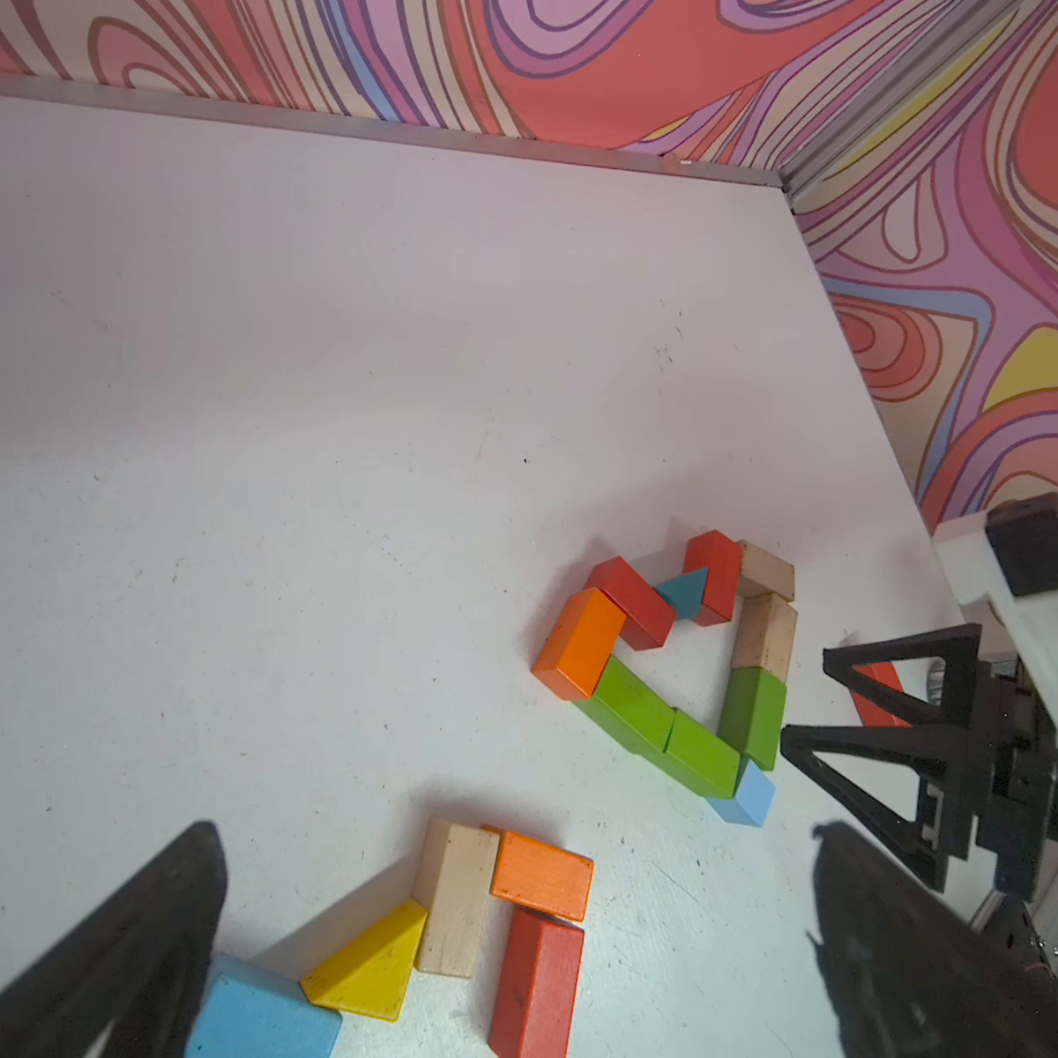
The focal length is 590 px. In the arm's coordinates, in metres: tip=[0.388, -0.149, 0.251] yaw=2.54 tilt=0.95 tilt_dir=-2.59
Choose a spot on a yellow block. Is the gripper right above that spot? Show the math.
Yellow block: pixel (362, 979)
Spot straight below the gripper: (272, 795)
Error right in the image ≈ 0.043 m
Error up in the image ≈ -0.070 m
Image right, in the arm's axes = (cos(yaw), sin(yaw)) = (cos(2.54), sin(2.54)) = (-0.824, 0.566)
Image up, in the arm's axes = (-sin(yaw), cos(yaw)) = (-0.566, -0.824)
Move = error right × image right + error up × image up = 0.043 × (-0.824, 0.566) + (-0.070) × (-0.566, -0.824) = (0.004, 0.082) m
Target = tip + move = (0.388, -0.149) + (0.004, 0.082) = (0.392, -0.067) m
Distance to move = √(0.004² + 0.082²) = 0.082 m
Lined up (within 0.02 m)? 0.082 ≥ 0.02, so no
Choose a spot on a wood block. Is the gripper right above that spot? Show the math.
Wood block: pixel (457, 861)
Spot straight below the gripper: (272, 795)
Error right in the image ≈ 0.086 m
Error up in the image ≈ -0.030 m
Image right, in the arm's axes = (cos(yaw), sin(yaw)) = (cos(2.54), sin(2.54)) = (-0.824, 0.566)
Image up, in the arm's axes = (-sin(yaw), cos(yaw)) = (-0.566, -0.824)
Move = error right × image right + error up × image up = 0.086 × (-0.824, 0.566) + (-0.030) × (-0.566, -0.824) = (-0.054, 0.073) m
Target = tip + move = (0.388, -0.149) + (-0.054, 0.073) = (0.334, -0.076) m
Distance to move = √((-0.054)² + 0.073²) = 0.091 m
Lined up (within 0.02 m)? 0.091 ≥ 0.02, so no
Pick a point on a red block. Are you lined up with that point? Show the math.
Red block: pixel (545, 942)
Spot straight below the gripper: (272, 795)
Error right in the image ≈ 0.137 m
Error up in the image ≈ -0.067 m
Image right, in the arm's axes = (cos(yaw), sin(yaw)) = (cos(2.54), sin(2.54)) = (-0.824, 0.566)
Image up, in the arm's axes = (-sin(yaw), cos(yaw)) = (-0.566, -0.824)
Move = error right × image right + error up × image up = 0.137 × (-0.824, 0.566) + (-0.067) × (-0.566, -0.824) = (-0.075, 0.133) m
Target = tip + move = (0.388, -0.149) + (-0.075, 0.133) = (0.313, -0.016) m
Distance to move = √((-0.075)² + 0.133²) = 0.153 m
Lined up (within 0.02 m)? 0.153 ≥ 0.02, so no
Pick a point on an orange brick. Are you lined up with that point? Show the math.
Orange brick: pixel (545, 875)
Spot straight below the gripper: (272, 795)
Error right in the image ≈ 0.137 m
Error up in the image ≈ -0.039 m
Image right, in the arm's axes = (cos(yaw), sin(yaw)) = (cos(2.54), sin(2.54)) = (-0.824, 0.566)
Image up, in the arm's axes = (-sin(yaw), cos(yaw)) = (-0.566, -0.824)
Move = error right × image right + error up × image up = 0.137 × (-0.824, 0.566) + (-0.039) × (-0.566, -0.824) = (-0.091, 0.110) m
Target = tip + move = (0.388, -0.149) + (-0.091, 0.110) = (0.297, -0.039) m
Distance to move = √((-0.091)² + 0.110²) = 0.143 m
Lined up (within 0.02 m)? 0.143 ≥ 0.02, so no
